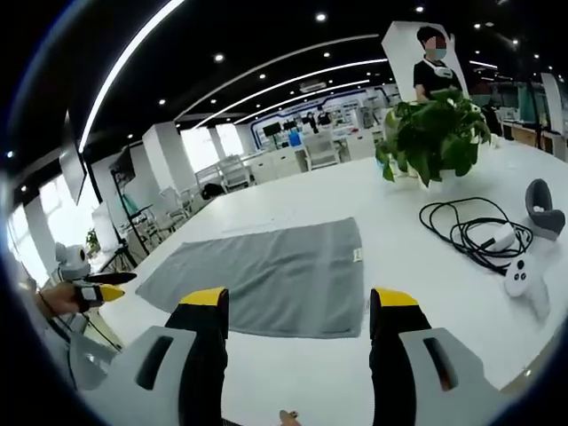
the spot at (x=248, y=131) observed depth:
601 cm
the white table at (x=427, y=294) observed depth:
22 cm
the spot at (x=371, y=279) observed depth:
30 cm
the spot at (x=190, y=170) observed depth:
451 cm
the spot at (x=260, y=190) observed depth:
112 cm
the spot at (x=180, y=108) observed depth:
370 cm
